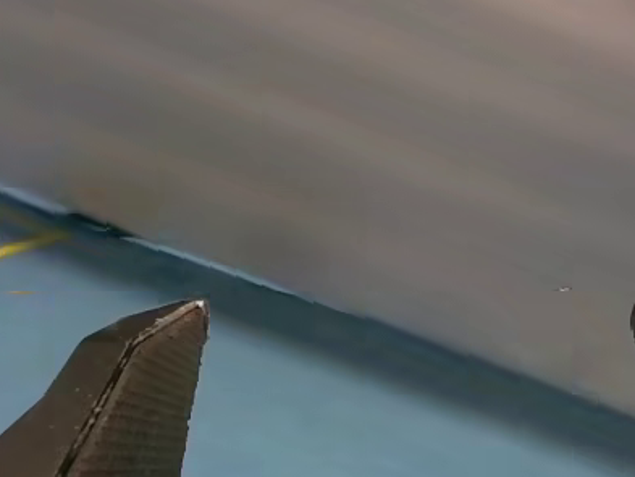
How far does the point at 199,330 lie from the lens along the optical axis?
4.10 inches

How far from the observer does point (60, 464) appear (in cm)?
6.2

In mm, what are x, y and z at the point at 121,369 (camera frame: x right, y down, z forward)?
(-22, 15, 74)

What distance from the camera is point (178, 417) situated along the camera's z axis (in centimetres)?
9.3

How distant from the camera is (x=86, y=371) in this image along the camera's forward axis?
7.4 cm

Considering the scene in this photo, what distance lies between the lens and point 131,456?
74 millimetres

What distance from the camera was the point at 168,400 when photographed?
8.8cm

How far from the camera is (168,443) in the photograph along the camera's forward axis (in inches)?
3.47

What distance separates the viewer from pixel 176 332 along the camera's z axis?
3.61 inches

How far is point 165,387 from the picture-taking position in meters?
0.086
